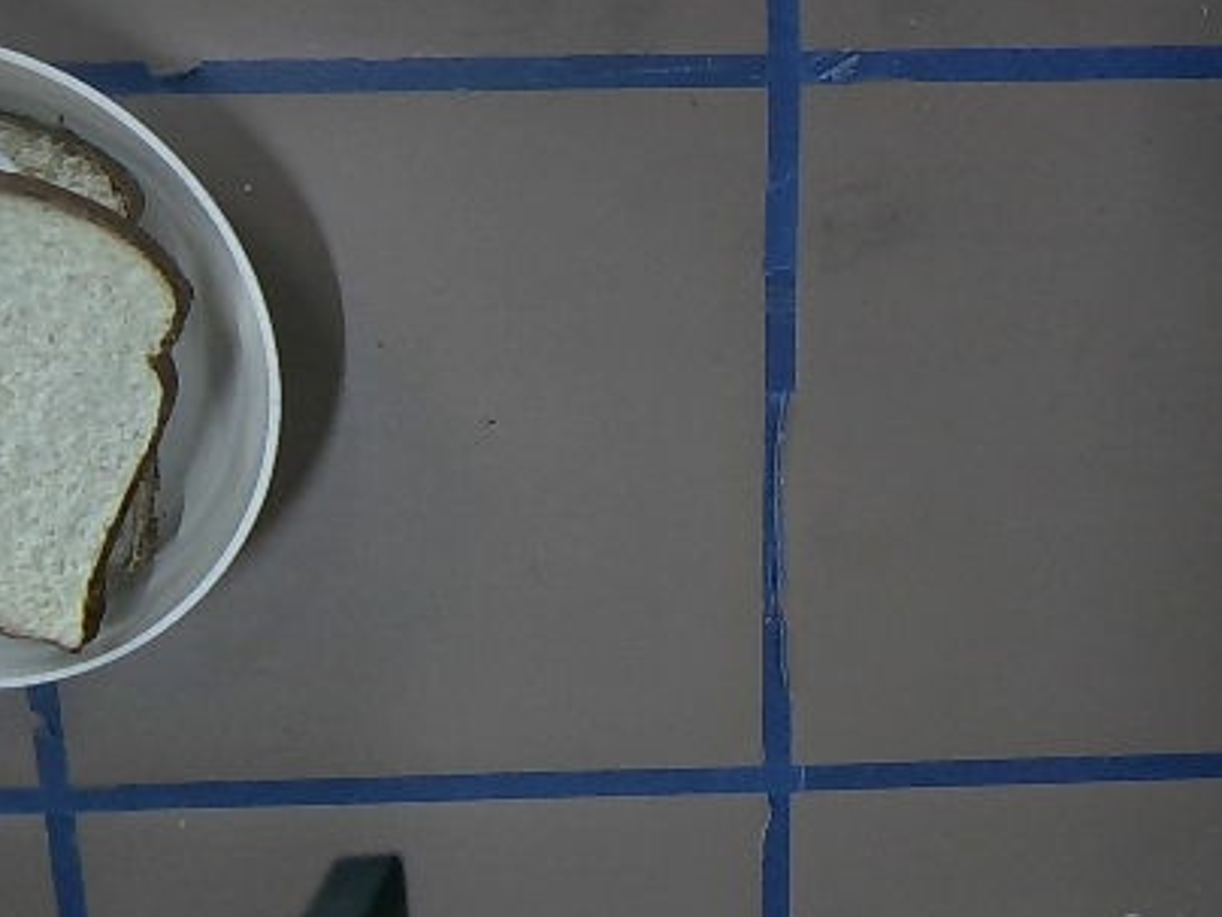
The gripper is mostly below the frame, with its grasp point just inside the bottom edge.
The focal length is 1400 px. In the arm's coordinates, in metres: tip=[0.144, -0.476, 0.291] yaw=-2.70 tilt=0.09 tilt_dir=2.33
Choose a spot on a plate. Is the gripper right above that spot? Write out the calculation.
Plate: at (222, 434)
Spot straight below the gripper: (736, 391)
Gap right in the picture ≈ -0.162 m
Gap up in the picture ≈ -0.010 m
Picture right, in the arm's axes = (cos(yaw), sin(yaw)) = (cos(-2.70), sin(-2.70)) = (-0.904, -0.427)
Picture up, in the arm's axes = (-sin(yaw), cos(yaw)) = (0.427, -0.904)
Move = gap right × picture right + gap up × picture up = -0.162 × (-0.904, -0.427) + (-0.010) × (0.427, -0.904) = (0.142, 0.078) m
New position = tip + move = (0.144, -0.476) + (0.142, 0.078) = (0.286, -0.398) m
Length of the move = √(0.142² + 0.078²) = 0.162 m
Lined up (within 0.02 m)? 0.162 ≥ 0.02, so no
